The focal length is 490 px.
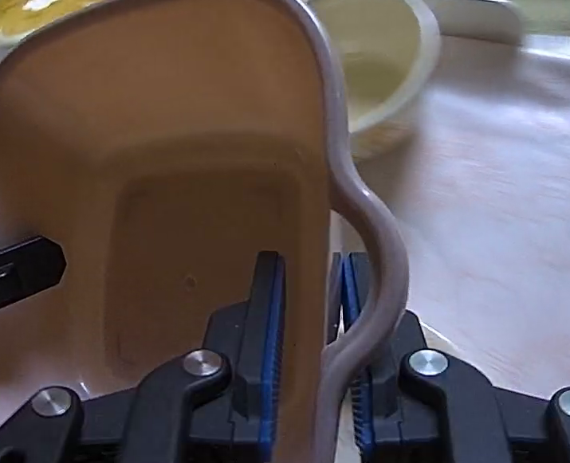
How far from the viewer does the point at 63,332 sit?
17.2 centimetres

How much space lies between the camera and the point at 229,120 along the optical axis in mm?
165

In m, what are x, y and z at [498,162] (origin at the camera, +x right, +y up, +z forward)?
(0.117, 0.035, 0.250)

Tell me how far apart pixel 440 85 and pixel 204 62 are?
0.184 m

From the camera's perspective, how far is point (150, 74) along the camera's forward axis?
15.6cm

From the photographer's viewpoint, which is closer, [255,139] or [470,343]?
[255,139]

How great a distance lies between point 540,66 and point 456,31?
0.202 feet

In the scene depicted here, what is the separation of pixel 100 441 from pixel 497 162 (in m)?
0.243

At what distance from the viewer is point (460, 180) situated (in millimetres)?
256

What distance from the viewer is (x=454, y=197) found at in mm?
255

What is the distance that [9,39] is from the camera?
2.199ft

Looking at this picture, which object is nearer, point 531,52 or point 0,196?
point 0,196

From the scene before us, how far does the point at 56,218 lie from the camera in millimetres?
175

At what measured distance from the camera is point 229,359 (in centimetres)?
8.1

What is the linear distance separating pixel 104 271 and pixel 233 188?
0.204 ft

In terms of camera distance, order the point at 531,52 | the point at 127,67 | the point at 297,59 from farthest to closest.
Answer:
the point at 531,52 > the point at 127,67 > the point at 297,59

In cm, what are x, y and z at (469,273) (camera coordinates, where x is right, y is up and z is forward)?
(9.3, -2.4, 23.7)

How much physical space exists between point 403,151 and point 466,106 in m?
0.047

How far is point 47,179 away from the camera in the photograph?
172 mm

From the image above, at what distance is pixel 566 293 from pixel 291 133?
6.27 inches

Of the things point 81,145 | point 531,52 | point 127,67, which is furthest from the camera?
point 531,52

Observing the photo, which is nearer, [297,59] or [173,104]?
[297,59]

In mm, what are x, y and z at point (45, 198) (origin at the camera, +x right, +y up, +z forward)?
(-92, 10, 172)
